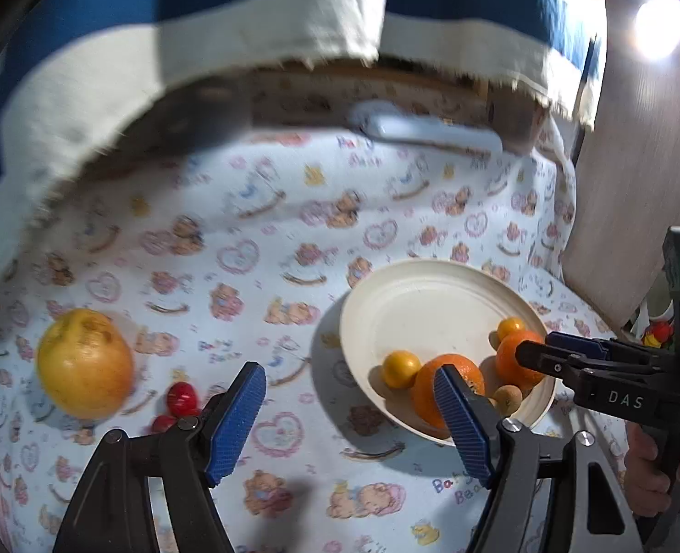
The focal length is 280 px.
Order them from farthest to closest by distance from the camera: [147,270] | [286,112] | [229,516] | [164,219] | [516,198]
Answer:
[516,198] > [286,112] > [147,270] > [164,219] > [229,516]

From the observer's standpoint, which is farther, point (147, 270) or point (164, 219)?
point (147, 270)

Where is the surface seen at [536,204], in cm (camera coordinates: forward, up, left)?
(30.6, 10.2, -26.5)

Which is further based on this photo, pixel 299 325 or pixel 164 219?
pixel 299 325

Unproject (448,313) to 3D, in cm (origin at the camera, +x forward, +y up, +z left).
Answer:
(25.1, -3.4, -10.3)

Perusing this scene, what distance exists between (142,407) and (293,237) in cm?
19.0

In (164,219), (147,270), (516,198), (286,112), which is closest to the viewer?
(164,219)

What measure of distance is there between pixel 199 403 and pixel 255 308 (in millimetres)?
99

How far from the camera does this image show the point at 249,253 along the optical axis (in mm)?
226

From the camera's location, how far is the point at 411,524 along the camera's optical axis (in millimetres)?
117

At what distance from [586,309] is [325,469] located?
400 millimetres

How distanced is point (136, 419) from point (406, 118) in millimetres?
325

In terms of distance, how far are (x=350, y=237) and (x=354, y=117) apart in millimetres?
130

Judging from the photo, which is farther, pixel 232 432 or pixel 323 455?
pixel 323 455

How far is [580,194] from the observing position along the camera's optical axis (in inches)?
11.66

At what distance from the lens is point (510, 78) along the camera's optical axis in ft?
0.49

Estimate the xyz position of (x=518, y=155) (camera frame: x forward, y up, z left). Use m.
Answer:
(0.270, 0.151, -0.215)

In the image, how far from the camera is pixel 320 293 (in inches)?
10.43

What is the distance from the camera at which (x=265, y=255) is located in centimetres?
23.3

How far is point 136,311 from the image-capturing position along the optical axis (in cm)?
20.6

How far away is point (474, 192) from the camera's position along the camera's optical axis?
0.27 metres

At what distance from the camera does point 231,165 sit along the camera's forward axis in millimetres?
175

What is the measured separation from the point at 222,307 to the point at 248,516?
17.3 centimetres
